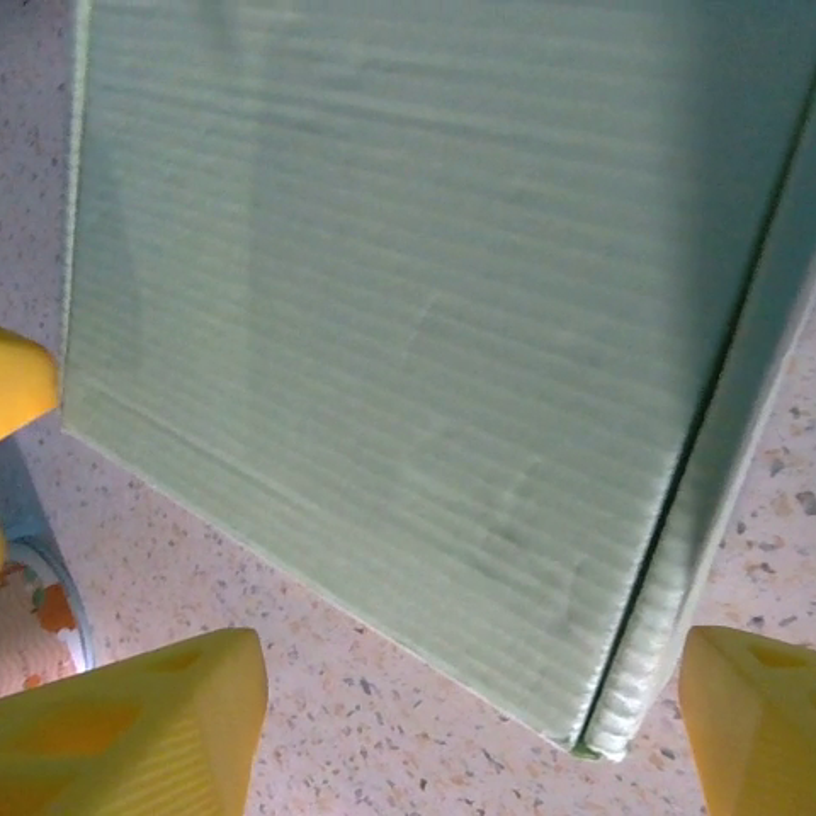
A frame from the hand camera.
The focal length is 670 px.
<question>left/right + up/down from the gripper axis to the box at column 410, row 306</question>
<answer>0.4 inches left; 1.6 inches up.</answer>
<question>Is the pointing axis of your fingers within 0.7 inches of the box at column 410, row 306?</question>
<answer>Nope.</answer>
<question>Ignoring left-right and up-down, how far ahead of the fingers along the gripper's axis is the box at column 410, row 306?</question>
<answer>1.2 inches.</answer>
